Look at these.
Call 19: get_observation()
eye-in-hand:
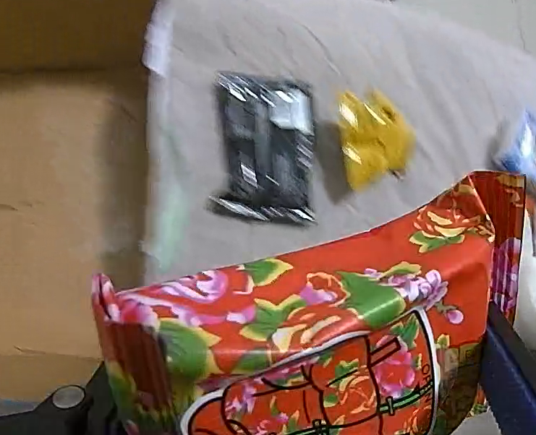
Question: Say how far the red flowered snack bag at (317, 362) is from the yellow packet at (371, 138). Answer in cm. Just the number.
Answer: 29.5

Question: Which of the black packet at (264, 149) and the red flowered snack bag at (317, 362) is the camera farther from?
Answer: black packet

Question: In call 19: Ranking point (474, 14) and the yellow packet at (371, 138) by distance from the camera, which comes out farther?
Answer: point (474, 14)

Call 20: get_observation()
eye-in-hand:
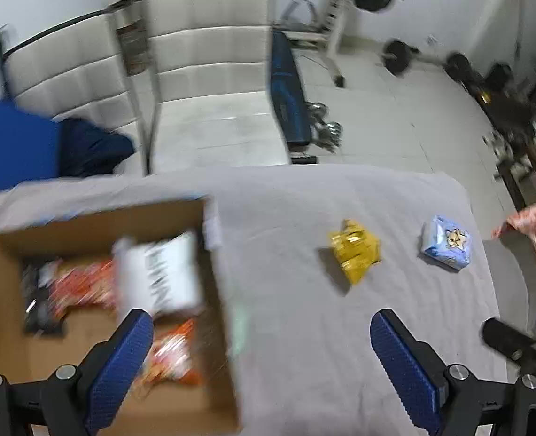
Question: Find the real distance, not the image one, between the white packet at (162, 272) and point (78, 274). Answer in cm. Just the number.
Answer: 14.2

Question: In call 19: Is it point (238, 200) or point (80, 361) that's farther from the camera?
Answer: point (238, 200)

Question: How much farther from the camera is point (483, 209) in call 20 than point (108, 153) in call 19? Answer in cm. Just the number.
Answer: 111.5

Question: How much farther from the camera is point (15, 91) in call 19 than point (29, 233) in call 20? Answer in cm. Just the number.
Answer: 5.6

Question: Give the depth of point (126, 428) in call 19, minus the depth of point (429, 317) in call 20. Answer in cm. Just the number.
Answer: -31.2

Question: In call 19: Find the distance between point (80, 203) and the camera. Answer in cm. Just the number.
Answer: 33.3

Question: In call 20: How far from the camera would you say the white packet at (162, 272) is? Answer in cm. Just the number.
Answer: 30.8

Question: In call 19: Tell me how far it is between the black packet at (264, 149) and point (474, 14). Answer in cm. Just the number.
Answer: 146.1

